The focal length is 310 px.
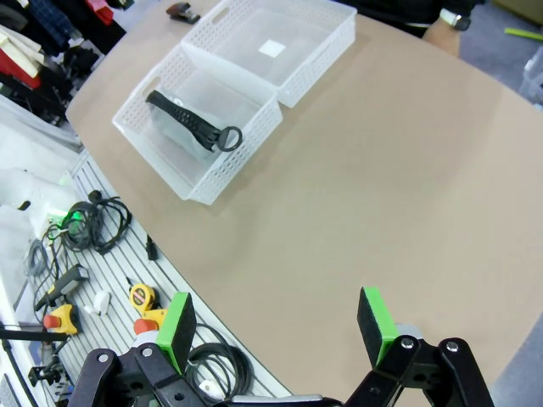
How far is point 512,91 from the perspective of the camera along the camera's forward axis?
38.4 cm

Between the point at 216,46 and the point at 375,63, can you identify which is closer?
the point at 375,63

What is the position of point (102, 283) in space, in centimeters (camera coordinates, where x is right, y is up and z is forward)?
(-45.1, -19.7, 71.9)

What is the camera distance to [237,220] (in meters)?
0.484

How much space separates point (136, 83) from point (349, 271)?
0.660 meters

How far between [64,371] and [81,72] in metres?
2.822

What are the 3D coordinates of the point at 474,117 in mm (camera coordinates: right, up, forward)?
(320, 145, 400)

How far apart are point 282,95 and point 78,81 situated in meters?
2.970

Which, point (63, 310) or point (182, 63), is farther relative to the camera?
point (63, 310)

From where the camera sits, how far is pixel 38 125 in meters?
1.802

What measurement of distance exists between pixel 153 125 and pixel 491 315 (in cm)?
69.3

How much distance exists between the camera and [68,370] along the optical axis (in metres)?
0.686

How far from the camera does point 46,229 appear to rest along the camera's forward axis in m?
0.748

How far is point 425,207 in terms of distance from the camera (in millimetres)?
395

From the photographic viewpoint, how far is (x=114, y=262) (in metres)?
0.724

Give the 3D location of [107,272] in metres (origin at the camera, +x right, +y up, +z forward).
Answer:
(-0.433, -0.166, 0.722)

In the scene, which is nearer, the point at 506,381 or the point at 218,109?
the point at 218,109

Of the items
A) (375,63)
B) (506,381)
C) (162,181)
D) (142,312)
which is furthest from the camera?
(506,381)

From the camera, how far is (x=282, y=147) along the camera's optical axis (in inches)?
19.38

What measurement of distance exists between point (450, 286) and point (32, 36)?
6.991 ft

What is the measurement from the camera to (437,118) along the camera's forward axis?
42.0 cm

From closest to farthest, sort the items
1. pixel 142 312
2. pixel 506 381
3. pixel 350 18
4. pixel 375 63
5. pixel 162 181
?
1. pixel 350 18
2. pixel 375 63
3. pixel 162 181
4. pixel 142 312
5. pixel 506 381

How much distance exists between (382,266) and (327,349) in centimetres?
13.5
